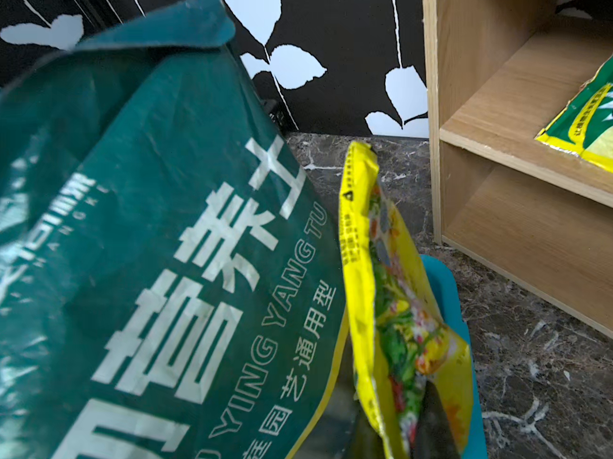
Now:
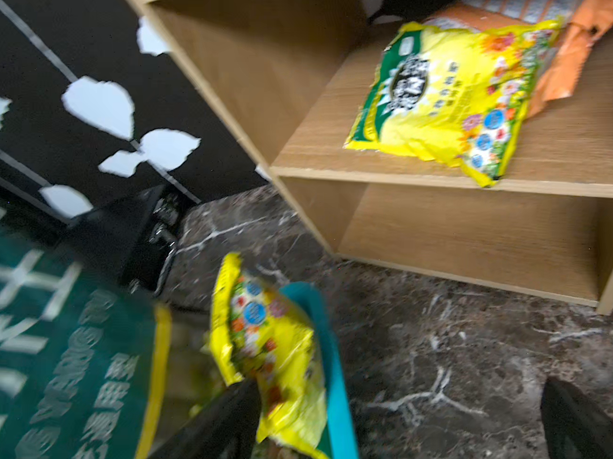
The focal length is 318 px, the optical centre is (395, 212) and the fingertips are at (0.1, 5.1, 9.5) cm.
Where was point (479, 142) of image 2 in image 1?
out of view
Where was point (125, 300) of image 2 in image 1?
[330, 223]
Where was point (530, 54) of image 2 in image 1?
out of view
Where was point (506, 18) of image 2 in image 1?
out of view
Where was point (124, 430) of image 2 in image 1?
[318, 366]
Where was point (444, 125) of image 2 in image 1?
out of view
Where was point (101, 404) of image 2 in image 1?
[307, 329]
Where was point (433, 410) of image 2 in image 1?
[521, 439]
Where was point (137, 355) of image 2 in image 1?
[334, 288]
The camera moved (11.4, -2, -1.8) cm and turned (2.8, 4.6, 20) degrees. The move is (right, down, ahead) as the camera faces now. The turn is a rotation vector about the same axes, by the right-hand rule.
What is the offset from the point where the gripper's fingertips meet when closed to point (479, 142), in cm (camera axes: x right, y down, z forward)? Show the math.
Same point in image 1: out of view, so can't triangulate
Depth ≈ 21.0 cm
Right of the camera ≈ 5.5 cm
Down from the camera ≈ -4.4 cm
From the fingertips = (right, down, depth) − fingertips = (5.5, -4.4, 21.0) − (0.1, 5.1, 9.5) = (5.4, -9.5, 11.5) cm
Is that point where the fingertips would close? no
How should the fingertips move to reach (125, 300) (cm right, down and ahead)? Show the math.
Same point in image 1: (330, 223)
Lens distortion: small
With the camera's turn undone = (330, 223) rotated by (-2.8, -4.6, -20) degrees = (314, 265)
Parallax in x = 314 − 125 = 189 px
Pixels from centre = 314 − 395 = -81 px
Depth = (focal length × move right − pixels from centre × move ahead) ÷ parallax = (318 × 11.4 − (-81) × (-1.8)) ÷ 189 = (3625.2 − 145.8) ÷ 189 = 3479.4 ÷ 189 = 18.4 cm
Right of the camera ≈ -15.7 cm
Down from the camera ≈ 4.7 cm
From the fingertips = (right, down, depth) − fingertips = (-15.7, 4.7, 18.4) − (0.1, 5.1, 9.5) = (-15.8, -0.4, 8.9) cm
Is that point where the fingertips would close? no
